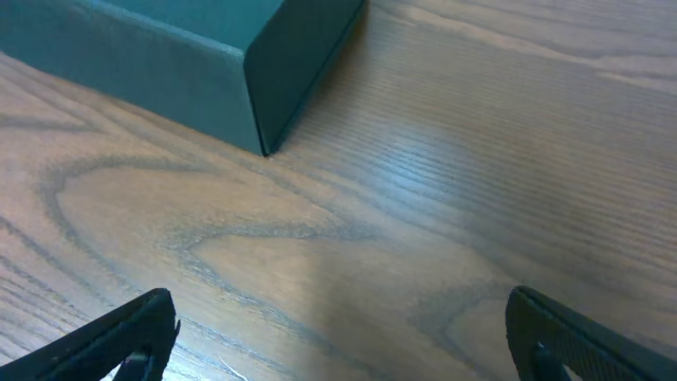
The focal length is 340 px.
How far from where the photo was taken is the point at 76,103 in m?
0.23

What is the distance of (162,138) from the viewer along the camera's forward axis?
21.9cm

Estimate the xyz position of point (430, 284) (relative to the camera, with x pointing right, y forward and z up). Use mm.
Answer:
(49, 178, -49)

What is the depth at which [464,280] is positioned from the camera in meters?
0.18

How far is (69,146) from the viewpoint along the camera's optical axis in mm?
216

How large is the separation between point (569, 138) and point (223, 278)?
230mm

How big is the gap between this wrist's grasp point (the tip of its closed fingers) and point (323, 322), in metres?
0.08

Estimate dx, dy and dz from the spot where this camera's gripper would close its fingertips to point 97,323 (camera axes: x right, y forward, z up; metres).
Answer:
(-0.049, -0.024, 0.007)

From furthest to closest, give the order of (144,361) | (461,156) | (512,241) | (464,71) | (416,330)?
(464,71) > (461,156) > (512,241) > (416,330) > (144,361)

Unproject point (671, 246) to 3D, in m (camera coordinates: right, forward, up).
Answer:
(0.186, 0.189, -0.032)

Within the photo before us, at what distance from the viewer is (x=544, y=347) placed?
80 mm

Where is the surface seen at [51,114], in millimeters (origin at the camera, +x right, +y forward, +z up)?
(-190, 227, 50)

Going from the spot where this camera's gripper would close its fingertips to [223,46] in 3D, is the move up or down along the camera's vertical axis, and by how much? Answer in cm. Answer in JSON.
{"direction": "up", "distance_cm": 9.4}

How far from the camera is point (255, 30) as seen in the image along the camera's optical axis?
146 mm

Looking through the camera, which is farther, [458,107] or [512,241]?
[458,107]

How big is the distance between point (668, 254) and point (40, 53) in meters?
0.39

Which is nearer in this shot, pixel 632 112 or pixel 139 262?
pixel 139 262

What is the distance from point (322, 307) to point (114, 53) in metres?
0.17

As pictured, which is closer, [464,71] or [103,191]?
[103,191]

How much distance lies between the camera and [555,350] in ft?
0.24

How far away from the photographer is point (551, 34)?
27.0 cm

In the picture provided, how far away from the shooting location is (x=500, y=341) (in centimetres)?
16.5

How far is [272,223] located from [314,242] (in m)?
0.03

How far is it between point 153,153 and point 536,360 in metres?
0.22

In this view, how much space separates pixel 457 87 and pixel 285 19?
136mm

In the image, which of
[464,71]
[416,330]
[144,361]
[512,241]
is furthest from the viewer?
[464,71]

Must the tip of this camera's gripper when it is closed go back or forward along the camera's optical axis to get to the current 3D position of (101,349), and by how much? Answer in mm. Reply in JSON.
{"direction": "back", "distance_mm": 28}
